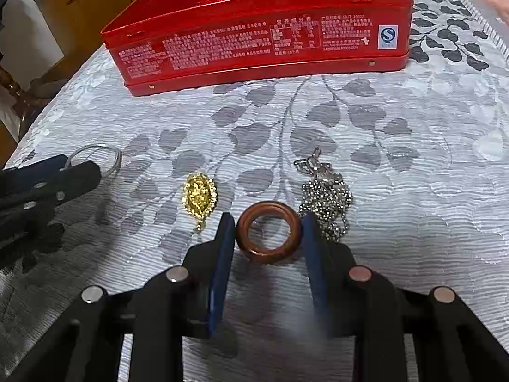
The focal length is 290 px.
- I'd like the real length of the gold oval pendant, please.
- Around 3.4 cm.
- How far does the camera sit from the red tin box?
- Around 18.6 cm.
